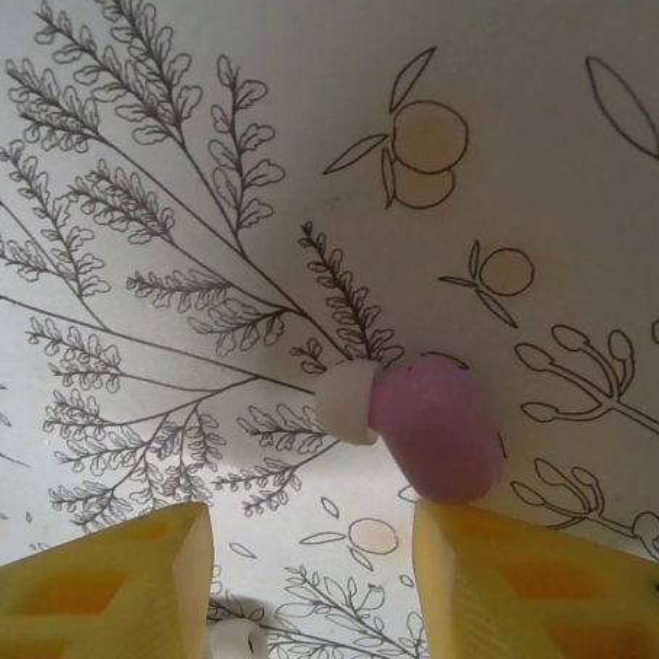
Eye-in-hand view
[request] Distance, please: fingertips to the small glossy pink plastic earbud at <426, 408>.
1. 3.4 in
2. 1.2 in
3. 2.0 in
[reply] 2
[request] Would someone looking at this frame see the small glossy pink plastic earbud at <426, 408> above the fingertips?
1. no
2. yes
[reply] 2
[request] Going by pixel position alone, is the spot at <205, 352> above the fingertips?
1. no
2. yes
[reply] 2
